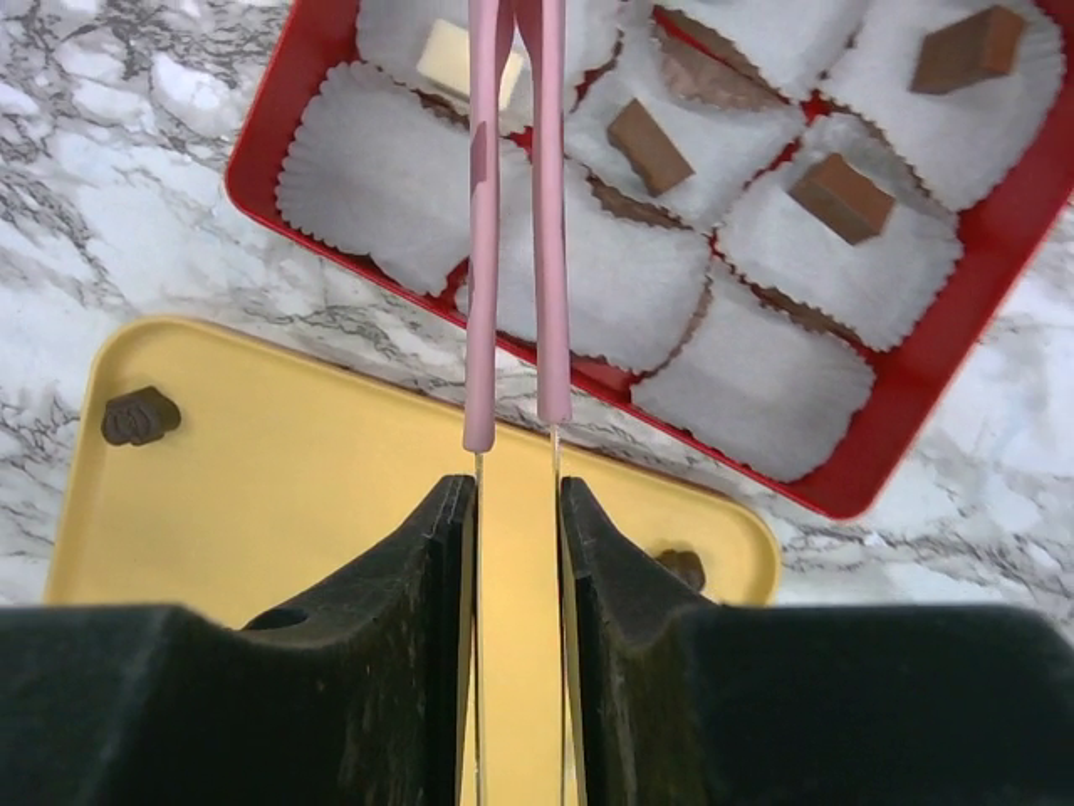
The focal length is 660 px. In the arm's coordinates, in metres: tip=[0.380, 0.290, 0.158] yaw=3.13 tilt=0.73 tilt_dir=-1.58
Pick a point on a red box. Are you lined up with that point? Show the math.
Red box: at (1001, 234)
Where the gripper would land, going straight down: (530, 406)
Gap right in the picture ≈ 0.172 m
Gap up in the picture ≈ 0.067 m
Picture right, in the arm's axes = (cos(yaw), sin(yaw)) = (cos(3.13), sin(3.13)) = (-1.000, 0.012)
Picture up, in the arm's axes = (-sin(yaw), cos(yaw)) = (-0.012, -1.000)
Move = gap right × picture right + gap up × picture up = 0.172 × (-1.000, 0.012) + 0.067 × (-0.012, -1.000) = (-0.173, -0.065) m
New position = tip + move = (0.380, 0.290) + (-0.173, -0.065) = (0.207, 0.225) m
Length of the move = √((-0.173)² + (-0.065)²) = 0.185 m
Lined up (within 0.02 m)? 0.185 ≥ 0.02, so no
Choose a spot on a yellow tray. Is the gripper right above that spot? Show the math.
Yellow tray: at (296, 460)
Where the gripper would land, going straight down: (530, 406)
Gap right in the picture ≈ -0.104 m
Gap up in the picture ≈ -0.022 m
Picture right, in the arm's axes = (cos(yaw), sin(yaw)) = (cos(3.13), sin(3.13)) = (-1.000, 0.012)
Picture up, in the arm's axes = (-sin(yaw), cos(yaw)) = (-0.012, -1.000)
Move = gap right × picture right + gap up × picture up = -0.104 × (-1.000, 0.012) + (-0.022) × (-0.012, -1.000) = (0.104, 0.021) m
New position = tip + move = (0.380, 0.290) + (0.104, 0.021) = (0.484, 0.311) m
Length of the move = √(0.104² + 0.021²) = 0.106 m
Lined up (within 0.02 m)? 0.106 ≥ 0.02, so no
